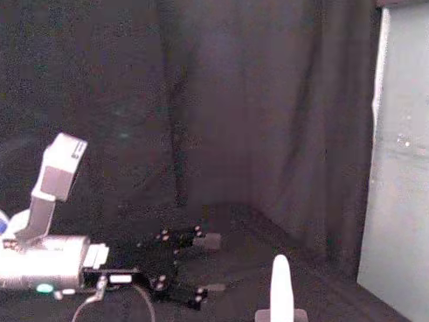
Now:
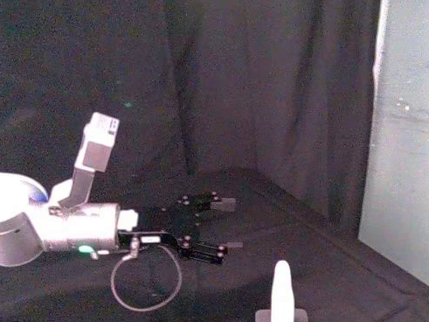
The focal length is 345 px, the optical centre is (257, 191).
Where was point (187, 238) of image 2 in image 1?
[162, 278]
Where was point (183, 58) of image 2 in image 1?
[177, 89]
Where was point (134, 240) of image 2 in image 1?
[102, 279]
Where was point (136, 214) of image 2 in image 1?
[107, 250]
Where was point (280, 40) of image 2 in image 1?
[276, 74]
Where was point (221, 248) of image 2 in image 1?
[200, 290]
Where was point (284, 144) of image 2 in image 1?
[280, 179]
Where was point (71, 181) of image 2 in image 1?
[29, 210]
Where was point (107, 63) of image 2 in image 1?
[98, 91]
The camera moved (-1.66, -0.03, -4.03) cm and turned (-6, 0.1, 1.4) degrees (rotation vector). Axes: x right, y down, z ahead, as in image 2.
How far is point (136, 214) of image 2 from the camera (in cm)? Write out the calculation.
Same point in image 1: (107, 250)
Lens distortion: small
Corrected for the turn = (107, 250) rotated by (6, -0.1, -1.4) degrees = (109, 217)
Shift in x = 109 - 136 = -27 px
Pixels from centre = 109 - 257 = -148 px
Depth = (focal length · move right - pixels from centre · move ahead) / shift = (345 · (-1.66) - (-148) · (-4.03)) / (-27) = (-572.7 - 596.44) / (-27) = -1169.14 / (-27) = 43.3 cm
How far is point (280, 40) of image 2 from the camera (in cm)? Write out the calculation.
Same point in image 1: (276, 74)
Lens distortion: small
Corrected for the turn = (276, 74) rotated by (6, -0.1, -1.4) degrees = (273, 32)
Shift in y = 32 - 40 = -8 px, too small to triangulate
Estimated depth ≈ 78.9 cm
